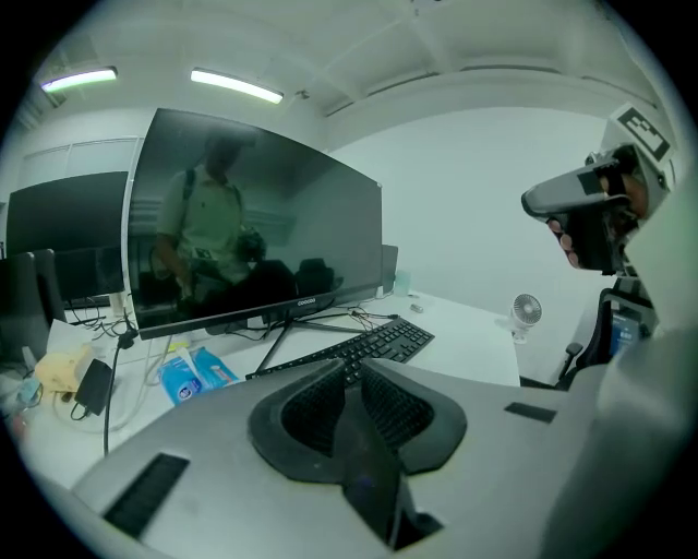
camera distance difference point (315,239) vs point (295,363) (millimeters): 80
camera distance difference point (461,176) vs the monitor located at (257,218) (millimeters): 926
camera distance difference point (383,133) vs point (435,340) (millimeters): 1274
depth to point (217,176) (millimeters): 191
